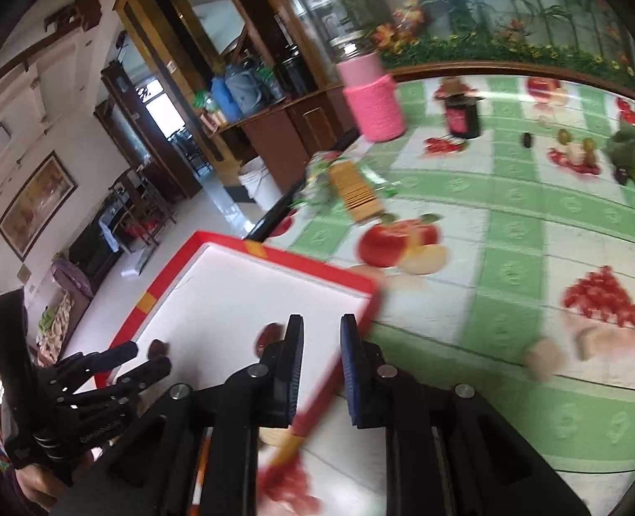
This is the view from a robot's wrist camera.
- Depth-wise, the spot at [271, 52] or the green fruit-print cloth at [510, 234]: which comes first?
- The green fruit-print cloth at [510, 234]
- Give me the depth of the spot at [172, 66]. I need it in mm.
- 1277 millimeters
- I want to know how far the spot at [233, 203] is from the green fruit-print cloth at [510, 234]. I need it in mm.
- 2515 millimeters
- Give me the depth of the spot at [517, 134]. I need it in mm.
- 256 millimeters
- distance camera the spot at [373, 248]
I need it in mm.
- 231 millimeters
